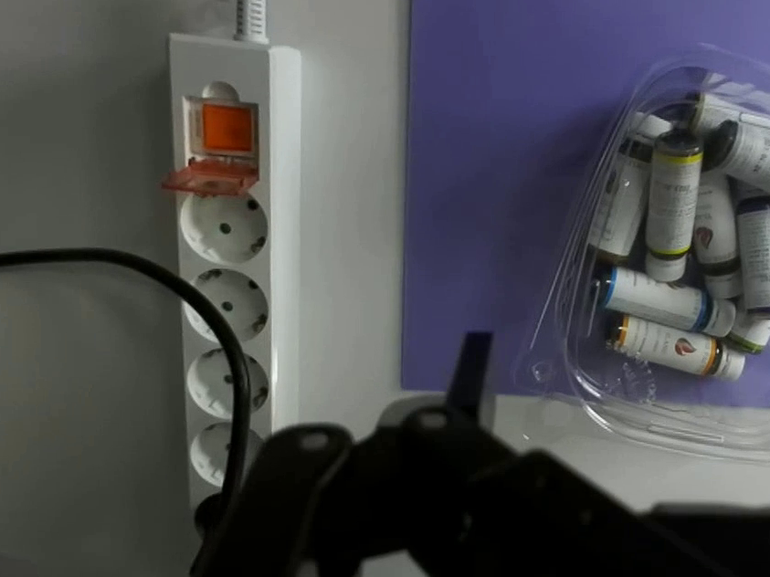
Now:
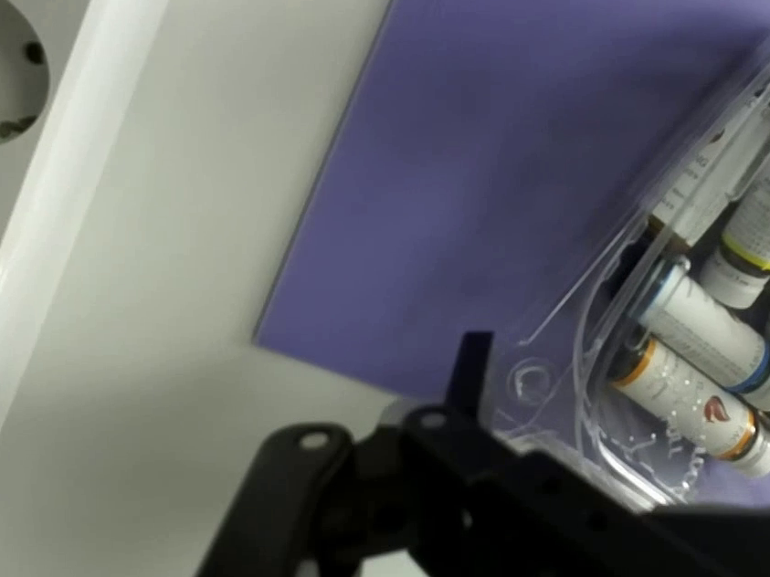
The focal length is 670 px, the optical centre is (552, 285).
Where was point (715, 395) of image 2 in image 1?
[681, 337]
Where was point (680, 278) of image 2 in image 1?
[625, 277]
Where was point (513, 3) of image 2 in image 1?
[471, 154]
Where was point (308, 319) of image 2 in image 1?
[426, 367]
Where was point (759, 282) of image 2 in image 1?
[679, 262]
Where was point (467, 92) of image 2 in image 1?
[464, 212]
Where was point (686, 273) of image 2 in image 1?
[629, 272]
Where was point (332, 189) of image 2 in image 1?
[412, 292]
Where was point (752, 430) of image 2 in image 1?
[716, 352]
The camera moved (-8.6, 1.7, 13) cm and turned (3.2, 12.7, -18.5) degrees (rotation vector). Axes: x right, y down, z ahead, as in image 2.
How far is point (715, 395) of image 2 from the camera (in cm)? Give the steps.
In image 1: (681, 337)
Lens distortion: small
With the camera's turn undone = (681, 337) rotated by (-3.2, -12.7, 18.5) degrees = (505, 388)
Shift in x = 505 - 715 = -210 px
Pixels from centre = 505 - 552 = -47 px
Depth = (focal length * move right - pixels from centre * move ahead) / shift = (670 * (-8.6) - (-47) * 13) / (-210) = (-5762 - (-611)) / (-210) = -5151 / (-210) = 24.5 cm
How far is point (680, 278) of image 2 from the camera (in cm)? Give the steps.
In image 1: (625, 277)
Lens distortion: small
With the camera's turn undone = (625, 277) rotated by (-3.2, -12.7, 18.5) degrees = (471, 314)
Shift in x = 471 - 680 = -209 px
Pixels from centre = 471 - 552 = -81 px
Depth = (focal length * move right - pixels from centre * move ahead) / shift = (670 * (-8.6) - (-81) * 13) / (-209) = (-5762 - (-1053)) / (-209) = -4709 / (-209) = 22.5 cm
